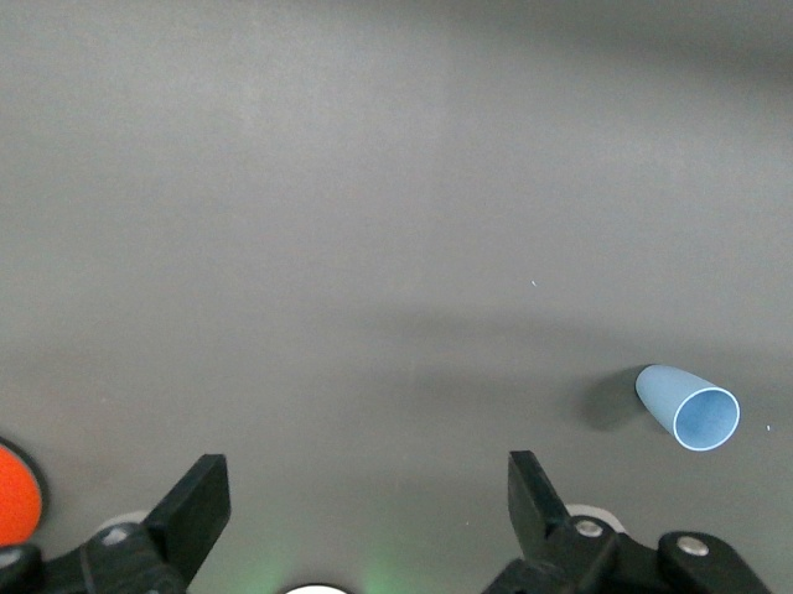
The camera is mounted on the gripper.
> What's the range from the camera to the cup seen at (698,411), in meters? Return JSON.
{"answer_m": 0.602}
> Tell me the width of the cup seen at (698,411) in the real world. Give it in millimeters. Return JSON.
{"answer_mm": 72}
